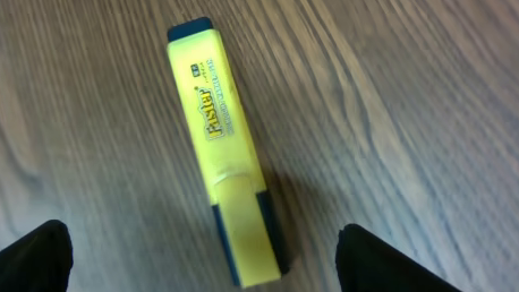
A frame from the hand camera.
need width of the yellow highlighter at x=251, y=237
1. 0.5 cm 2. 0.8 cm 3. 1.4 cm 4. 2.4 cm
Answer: 4. 2.4 cm
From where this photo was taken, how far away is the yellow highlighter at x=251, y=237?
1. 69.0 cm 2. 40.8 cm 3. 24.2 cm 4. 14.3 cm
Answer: 4. 14.3 cm
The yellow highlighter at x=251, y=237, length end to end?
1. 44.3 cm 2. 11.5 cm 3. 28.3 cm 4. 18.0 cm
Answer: 2. 11.5 cm
